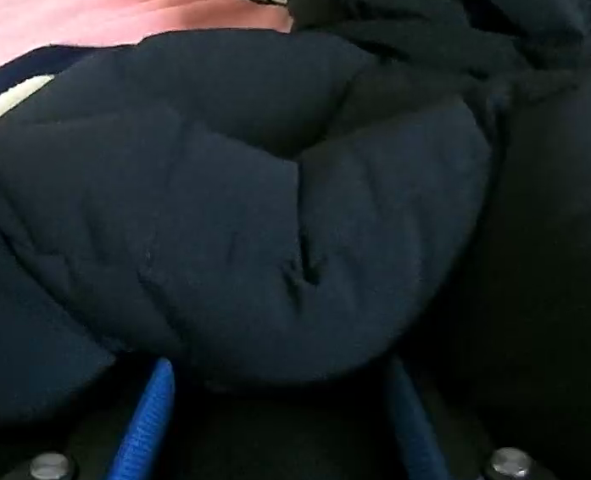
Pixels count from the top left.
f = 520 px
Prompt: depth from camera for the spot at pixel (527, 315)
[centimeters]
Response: Roughly 10 cm.

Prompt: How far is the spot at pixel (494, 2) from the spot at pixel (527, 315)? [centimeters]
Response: Roughly 14 cm.

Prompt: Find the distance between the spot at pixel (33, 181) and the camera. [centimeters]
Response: Roughly 10 cm.

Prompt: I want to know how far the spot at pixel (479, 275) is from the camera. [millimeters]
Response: Roughly 109 mm.

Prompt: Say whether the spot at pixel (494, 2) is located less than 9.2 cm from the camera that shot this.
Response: No.

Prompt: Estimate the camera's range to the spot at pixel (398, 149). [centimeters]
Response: Roughly 12 cm.

